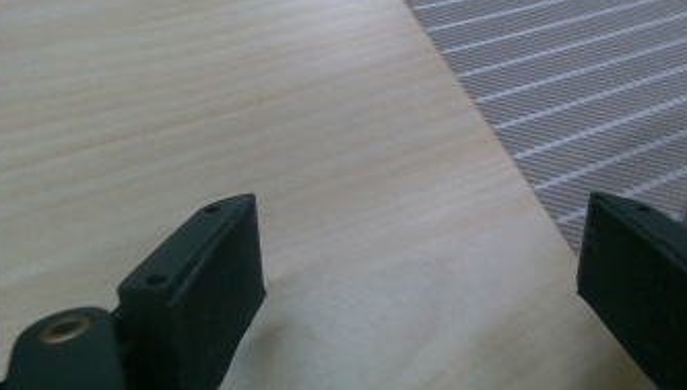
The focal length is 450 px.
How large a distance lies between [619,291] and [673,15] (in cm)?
16.9

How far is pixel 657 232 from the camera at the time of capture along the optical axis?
0.241 ft

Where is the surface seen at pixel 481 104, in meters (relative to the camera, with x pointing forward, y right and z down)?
(0.156, 0.050, -0.032)

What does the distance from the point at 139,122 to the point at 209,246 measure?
0.090 m

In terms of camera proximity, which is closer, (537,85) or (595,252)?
(595,252)

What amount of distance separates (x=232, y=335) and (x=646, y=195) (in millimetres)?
135

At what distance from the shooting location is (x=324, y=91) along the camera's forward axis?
15.8 centimetres

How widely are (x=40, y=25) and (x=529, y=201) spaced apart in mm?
184

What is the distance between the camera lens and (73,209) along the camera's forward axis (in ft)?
0.444

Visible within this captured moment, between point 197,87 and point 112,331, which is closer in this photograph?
point 112,331

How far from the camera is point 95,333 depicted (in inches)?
2.50

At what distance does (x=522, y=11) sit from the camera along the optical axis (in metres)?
0.181

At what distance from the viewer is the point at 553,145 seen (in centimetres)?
14.8

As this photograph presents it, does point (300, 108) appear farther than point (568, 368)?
Yes

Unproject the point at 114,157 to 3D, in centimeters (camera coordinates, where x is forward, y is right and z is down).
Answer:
(14.4, -7.0, -1.2)

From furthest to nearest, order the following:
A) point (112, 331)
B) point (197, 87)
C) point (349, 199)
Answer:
point (197, 87)
point (349, 199)
point (112, 331)

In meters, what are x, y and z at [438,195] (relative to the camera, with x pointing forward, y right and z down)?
(0.139, 0.030, 0.000)

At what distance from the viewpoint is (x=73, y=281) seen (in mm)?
125

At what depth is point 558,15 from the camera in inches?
7.11

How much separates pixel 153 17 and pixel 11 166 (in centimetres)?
7.2

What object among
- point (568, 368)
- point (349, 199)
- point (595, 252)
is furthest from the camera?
point (349, 199)

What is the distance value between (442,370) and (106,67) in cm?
14.9

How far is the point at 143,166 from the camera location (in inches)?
5.61
